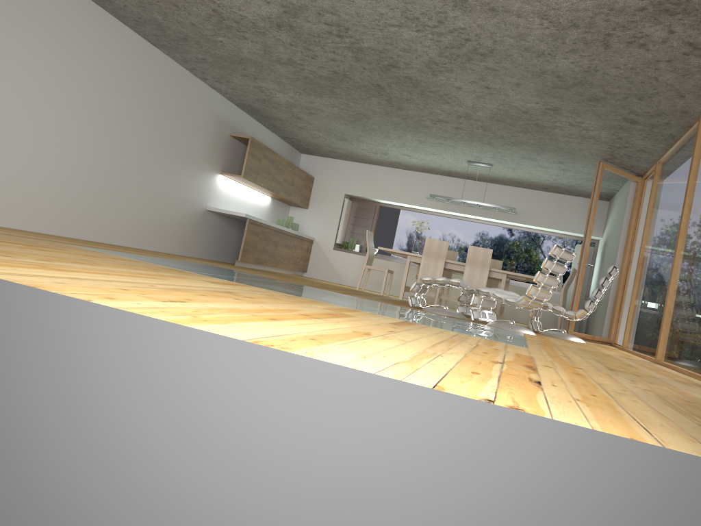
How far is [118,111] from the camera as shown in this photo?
6963mm

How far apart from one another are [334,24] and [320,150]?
6132mm

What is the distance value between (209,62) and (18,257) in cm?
532

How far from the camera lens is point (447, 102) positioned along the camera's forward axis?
716 cm

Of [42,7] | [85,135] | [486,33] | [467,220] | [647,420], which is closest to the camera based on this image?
[647,420]

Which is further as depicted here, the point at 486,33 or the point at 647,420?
the point at 486,33

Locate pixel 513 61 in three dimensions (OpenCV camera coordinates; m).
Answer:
(1.50, -1.68, 5.58)

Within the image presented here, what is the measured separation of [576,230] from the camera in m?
10.9

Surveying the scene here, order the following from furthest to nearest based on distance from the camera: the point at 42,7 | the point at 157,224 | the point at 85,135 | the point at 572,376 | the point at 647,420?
the point at 157,224, the point at 85,135, the point at 42,7, the point at 572,376, the point at 647,420

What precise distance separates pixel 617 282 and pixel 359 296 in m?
3.96

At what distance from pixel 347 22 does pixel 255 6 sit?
86cm

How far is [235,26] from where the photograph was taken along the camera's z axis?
20.1 feet

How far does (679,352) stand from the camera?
17.0 ft

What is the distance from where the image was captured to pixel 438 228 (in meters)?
12.0

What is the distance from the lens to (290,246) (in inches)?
436

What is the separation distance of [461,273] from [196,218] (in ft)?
14.6

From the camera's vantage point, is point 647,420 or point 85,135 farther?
point 85,135

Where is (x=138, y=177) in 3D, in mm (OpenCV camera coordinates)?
(-2630, -841, 7533)

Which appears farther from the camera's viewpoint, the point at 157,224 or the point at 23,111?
the point at 157,224

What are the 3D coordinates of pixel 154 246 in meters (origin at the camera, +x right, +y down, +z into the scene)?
(-2.63, 0.02, 8.13)

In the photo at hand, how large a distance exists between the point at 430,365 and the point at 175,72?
22.7 feet

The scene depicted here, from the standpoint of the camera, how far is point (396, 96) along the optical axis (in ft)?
24.0

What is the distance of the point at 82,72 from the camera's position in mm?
6326
